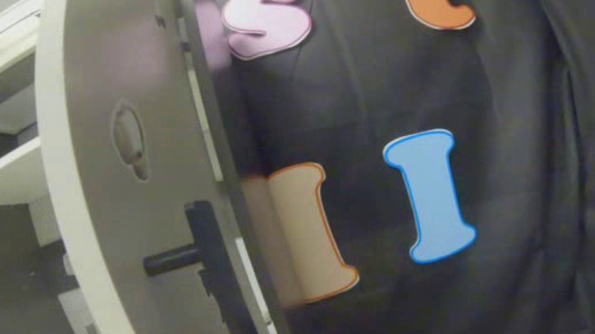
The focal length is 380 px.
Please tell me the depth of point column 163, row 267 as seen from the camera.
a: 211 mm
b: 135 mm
b
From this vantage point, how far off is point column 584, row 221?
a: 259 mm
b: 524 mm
b
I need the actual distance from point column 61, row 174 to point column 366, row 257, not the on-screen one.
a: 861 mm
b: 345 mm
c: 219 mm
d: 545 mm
d
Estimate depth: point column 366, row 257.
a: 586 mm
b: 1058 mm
a
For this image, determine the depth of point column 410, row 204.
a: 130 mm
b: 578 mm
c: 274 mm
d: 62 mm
b
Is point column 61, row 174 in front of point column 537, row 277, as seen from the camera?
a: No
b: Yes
b
